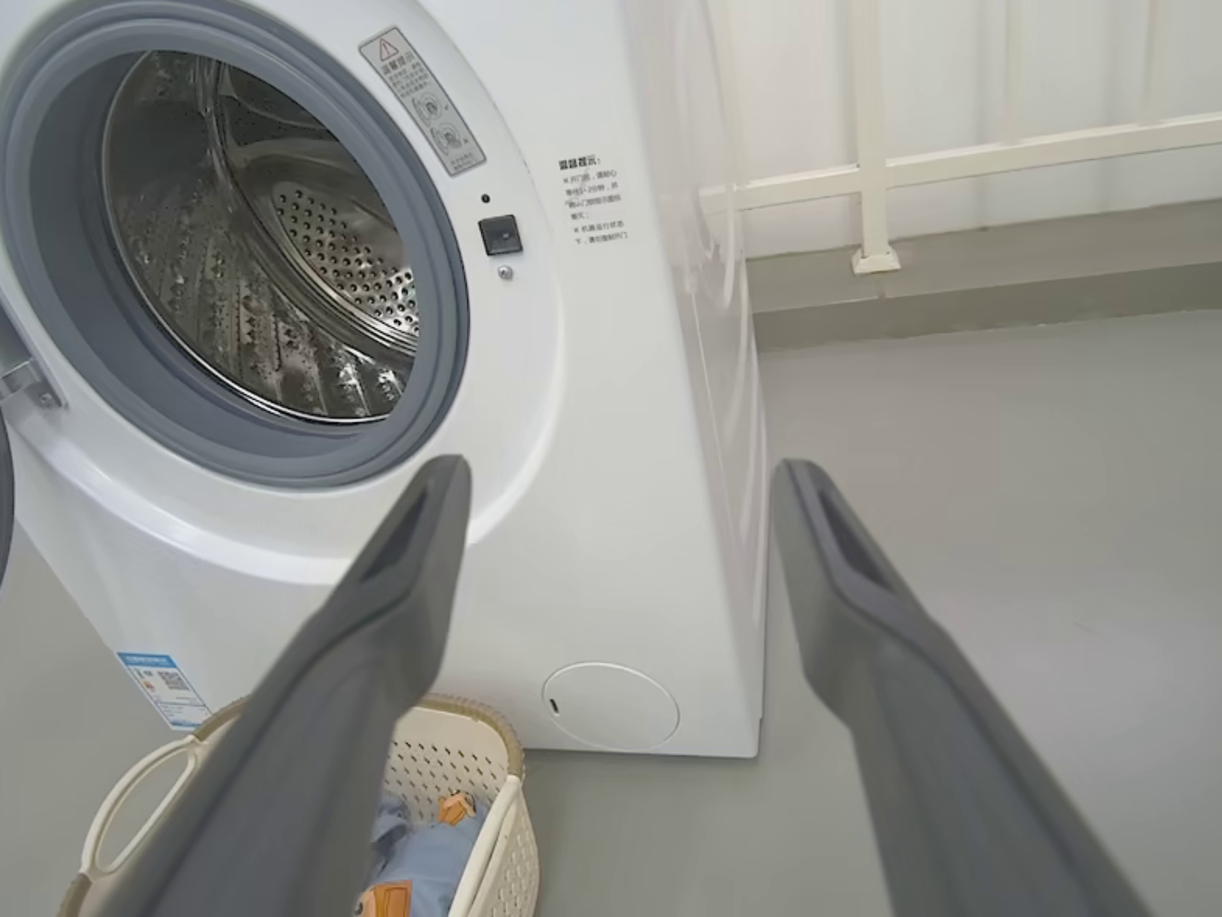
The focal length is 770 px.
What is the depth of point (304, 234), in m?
0.780
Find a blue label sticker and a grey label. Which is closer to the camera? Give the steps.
Blue label sticker: pixel (153, 670), depth ≈ 68.0 cm
Grey label: pixel (388, 50), depth ≈ 38.5 cm
Compare the depths: 38.5 < 68.0
Closer to the camera: grey label
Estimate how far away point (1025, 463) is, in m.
0.836
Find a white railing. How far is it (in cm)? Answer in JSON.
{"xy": [1169, 133], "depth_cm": 102.2}
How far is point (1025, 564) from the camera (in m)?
0.708
